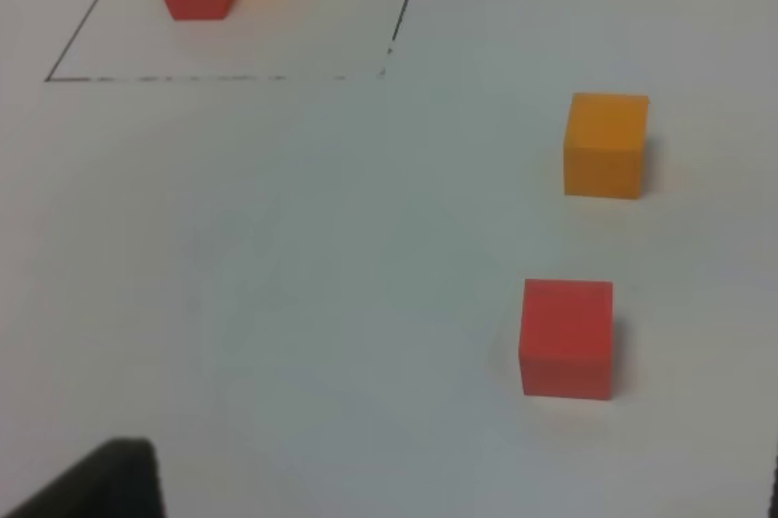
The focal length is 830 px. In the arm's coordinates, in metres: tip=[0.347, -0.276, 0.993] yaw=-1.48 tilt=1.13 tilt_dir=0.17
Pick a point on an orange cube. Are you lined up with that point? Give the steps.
Orange cube: at (606, 142)
Going straight down, the gripper lands: below the picture
Gap right in the picture ~ 0.070 m
Gap up in the picture ~ 0.269 m
Picture right, in the arm's axes = (cos(yaw), sin(yaw)) = (cos(-1.48), sin(-1.48)) = (0.091, -0.996)
Picture up, in the arm's axes = (-sin(yaw), cos(yaw)) = (0.996, 0.091)
Move = gap right * picture right + gap up * picture up = 0.070 * (0.091, -0.996) + 0.269 * (0.996, 0.091) = (0.274, -0.045) m
New position = tip + move = (0.347, -0.276) + (0.274, -0.045) = (0.621, -0.321) m
Length of the move = sqrt(0.274**2 + (-0.045)**2) = 0.278 m
Lined up (within 0.02 m)? 0.278 >= 0.02, so no
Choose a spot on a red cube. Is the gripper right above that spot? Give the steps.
Red cube: at (566, 336)
Going straight down, the gripper lands: below the picture
Gap right in the picture ~ 0.035 m
Gap up in the picture ~ 0.156 m
Picture right, in the arm's axes = (cos(yaw), sin(yaw)) = (cos(-1.48), sin(-1.48)) = (0.091, -0.996)
Picture up, in the arm's axes = (-sin(yaw), cos(yaw)) = (0.996, 0.091)
Move = gap right * picture right + gap up * picture up = 0.035 * (0.091, -0.996) + 0.156 * (0.996, 0.091) = (0.159, -0.021) m
New position = tip + move = (0.347, -0.276) + (0.159, -0.021) = (0.506, -0.297) m
Length of the move = sqrt(0.159**2 + (-0.021)**2) = 0.160 m
Lined up (within 0.02 m)? 0.160 >= 0.02, so no
